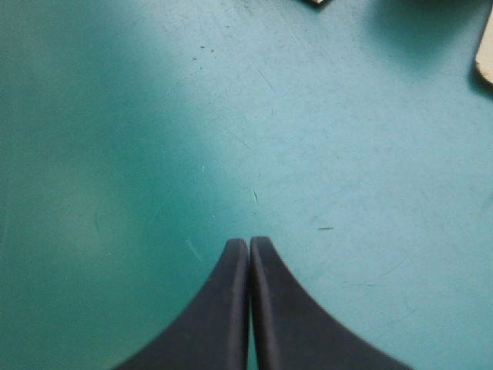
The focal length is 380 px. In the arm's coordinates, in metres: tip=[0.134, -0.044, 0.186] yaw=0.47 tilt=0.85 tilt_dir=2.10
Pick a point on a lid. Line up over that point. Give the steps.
Lid: pixel (485, 62)
Going straight down, the gripper lands at: (263, 313)
Gap right in the image ~ 0.171 m
Gap up in the image ~ 0.165 m
Image right, in the arm's axes = (cos(yaw), sin(yaw)) = (cos(0.47), sin(0.47)) = (0.892, 0.453)
Image up, in the arm's axes = (-sin(yaw), cos(yaw)) = (-0.453, 0.892)
Move = gap right * image right + gap up * image up = 0.171 * (0.892, 0.453) + 0.165 * (-0.453, 0.892) = (0.078, 0.225) m
New position = tip + move = (0.134, -0.044) + (0.078, 0.225) = (0.212, 0.181) m
Length of the move = sqrt(0.078**2 + 0.225**2) = 0.238 m
Lined up already (within 0.02 m)? 0.238 >= 0.02, so no
